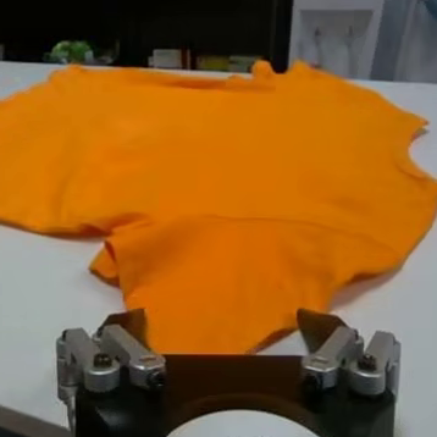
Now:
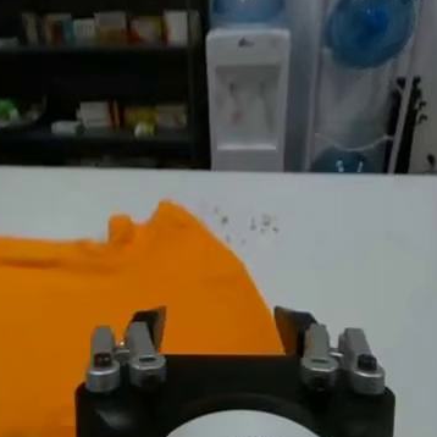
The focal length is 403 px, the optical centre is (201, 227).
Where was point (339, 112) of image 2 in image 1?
[427, 74]
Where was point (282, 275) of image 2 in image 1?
[422, 153]
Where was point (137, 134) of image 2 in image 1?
hidden
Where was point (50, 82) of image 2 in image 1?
[126, 27]
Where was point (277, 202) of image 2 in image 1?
[402, 100]
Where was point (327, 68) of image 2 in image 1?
[420, 24]
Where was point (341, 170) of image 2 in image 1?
hidden
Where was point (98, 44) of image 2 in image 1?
out of view
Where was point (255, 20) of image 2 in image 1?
out of view
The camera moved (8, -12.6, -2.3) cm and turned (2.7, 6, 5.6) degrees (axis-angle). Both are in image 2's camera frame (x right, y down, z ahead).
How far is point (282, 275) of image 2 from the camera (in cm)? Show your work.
In image 1: (422, 153)
Lens distortion: small
Corrected for the turn = (422, 153) rotated by (-2.7, -6, -5.6) degrees = (362, 158)
Shift in y = 158 - 275 = -117 px
Pixels from centre = 158 - 227 = -69 px
Depth = (focal length * move down - pixels from centre * move ahead) / shift = (403 * (-12.6) - (-69) * (-2.3)) / (-117) = (-5077.8 - 158.7) / (-117) = -5236.5 / (-117) = 44.8 cm
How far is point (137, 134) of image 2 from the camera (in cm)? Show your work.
In image 1: hidden, so can't triangulate
Depth by eye ~ 177.9 cm
